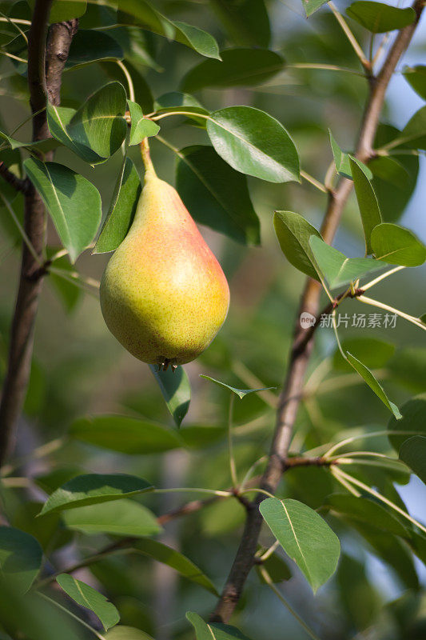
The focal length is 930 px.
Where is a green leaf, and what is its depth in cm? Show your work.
Pixel: (125, 434)
Edges: (70, 427), (181, 442)
Span in the image = sqrt((181 - 70)^2 + (442 - 427)^2) = 112 px
Physical span: about 7.3 cm
Depth = focal length * physical span / span in the image = 930 * 7.3 / 112 = 60.6 cm
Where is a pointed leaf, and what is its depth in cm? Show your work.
Pixel: (94, 490)
Edges: (45, 502), (149, 482)
Span in the image = sqrt((149 - 45)^2 + (502 - 482)^2) = 106 px
Physical span: about 5.5 cm
Depth = focal length * physical span / span in the image = 930 * 5.5 / 106 = 48.3 cm
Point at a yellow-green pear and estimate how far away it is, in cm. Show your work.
Pixel: (164, 282)
Edges: (149, 163), (165, 368)
Span in the image = sqrt((165 - 149)^2 + (368 - 163)^2) = 206 px
Physical span: about 9.7 cm
Depth = focal length * physical span / span in the image = 930 * 9.7 / 206 = 43.8 cm
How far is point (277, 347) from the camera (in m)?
0.812
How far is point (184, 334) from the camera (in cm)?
43.7
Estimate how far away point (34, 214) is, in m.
0.503
